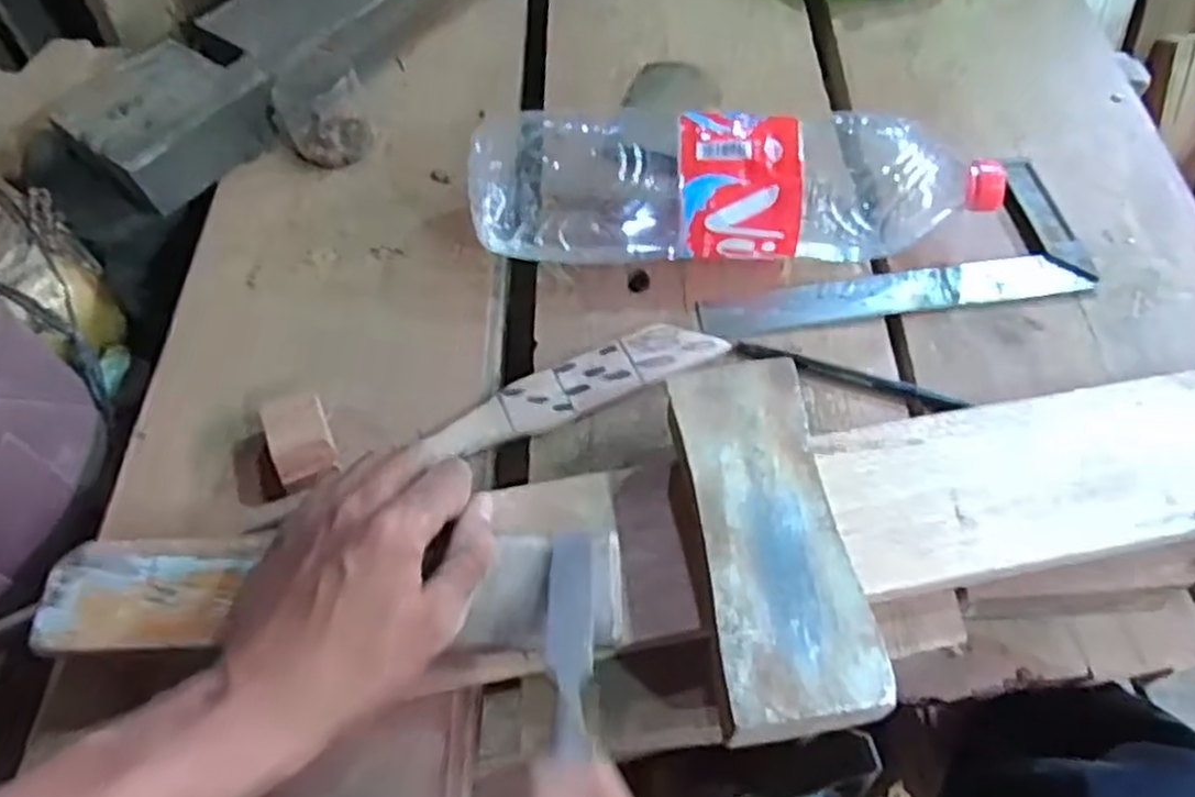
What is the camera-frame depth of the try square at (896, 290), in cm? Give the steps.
Edge pixels: (695, 308), (1086, 254)
Real size across the line of sight ≈ 25.5 cm
Size in pixels = √((1086 - 695)² + (308 - 254)²) = 395 px
Focal length ≈ 820 px
Depth = focal length · real size / size in pixels = 820 · 25.5 / 395 = 52.9 cm
